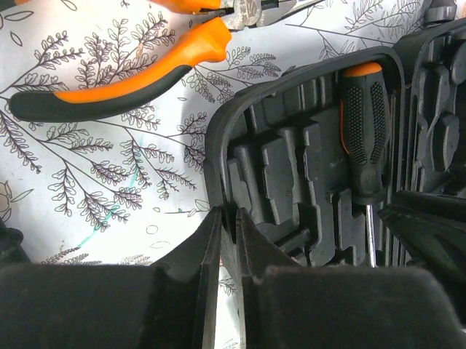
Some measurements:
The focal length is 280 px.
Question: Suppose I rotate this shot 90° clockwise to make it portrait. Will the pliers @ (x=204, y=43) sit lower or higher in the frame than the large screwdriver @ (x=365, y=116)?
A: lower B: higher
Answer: B

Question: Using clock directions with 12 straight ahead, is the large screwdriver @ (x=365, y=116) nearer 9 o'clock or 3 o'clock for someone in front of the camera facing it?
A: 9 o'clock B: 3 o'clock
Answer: A

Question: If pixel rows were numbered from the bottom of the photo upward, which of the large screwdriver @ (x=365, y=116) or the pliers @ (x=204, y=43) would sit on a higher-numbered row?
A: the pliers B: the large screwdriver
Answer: A

